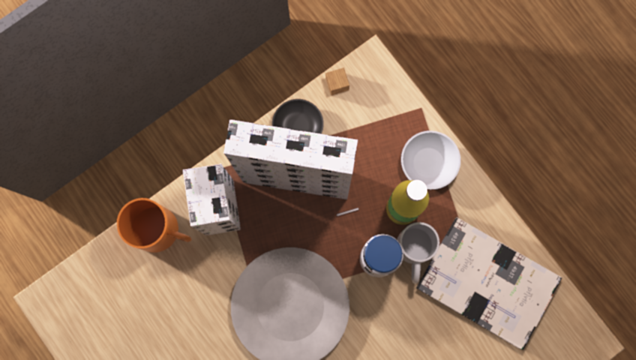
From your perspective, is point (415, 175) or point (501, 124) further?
point (501, 124)

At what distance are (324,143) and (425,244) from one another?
357 millimetres

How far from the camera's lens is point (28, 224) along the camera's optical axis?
2155 mm

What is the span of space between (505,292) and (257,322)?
0.441 m

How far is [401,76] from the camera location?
1.488m

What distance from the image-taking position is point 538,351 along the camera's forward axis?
140.8 centimetres

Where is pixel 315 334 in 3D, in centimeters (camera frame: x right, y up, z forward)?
(-0.5, -27.4, 140.8)

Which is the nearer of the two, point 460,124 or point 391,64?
point 391,64

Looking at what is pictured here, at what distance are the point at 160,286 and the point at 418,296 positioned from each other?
0.462 metres

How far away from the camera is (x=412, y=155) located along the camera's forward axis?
4.775ft

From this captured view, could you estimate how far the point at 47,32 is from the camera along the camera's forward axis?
1.427 m

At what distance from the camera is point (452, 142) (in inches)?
56.32

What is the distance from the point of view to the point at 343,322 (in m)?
1.402

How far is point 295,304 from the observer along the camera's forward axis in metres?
1.419

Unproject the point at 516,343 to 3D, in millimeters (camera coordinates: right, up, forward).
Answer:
(347, -285, 1392)

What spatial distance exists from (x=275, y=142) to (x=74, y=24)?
0.529 metres

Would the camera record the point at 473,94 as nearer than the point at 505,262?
No
